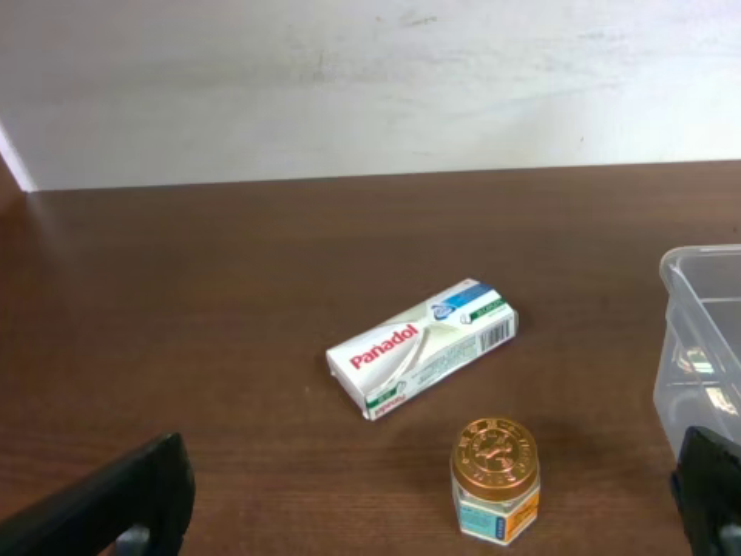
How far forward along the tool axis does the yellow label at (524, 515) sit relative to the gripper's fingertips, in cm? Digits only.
9.0
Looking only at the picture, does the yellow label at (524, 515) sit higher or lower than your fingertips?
lower
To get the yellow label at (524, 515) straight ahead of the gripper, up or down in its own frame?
down
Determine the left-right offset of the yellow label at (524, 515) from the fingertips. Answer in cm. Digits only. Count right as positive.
4.0
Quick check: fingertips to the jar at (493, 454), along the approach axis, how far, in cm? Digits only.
9.6
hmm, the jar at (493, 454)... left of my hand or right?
right
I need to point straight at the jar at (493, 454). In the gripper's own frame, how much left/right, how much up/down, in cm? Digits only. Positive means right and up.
2.5, -9.7
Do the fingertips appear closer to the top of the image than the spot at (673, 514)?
yes
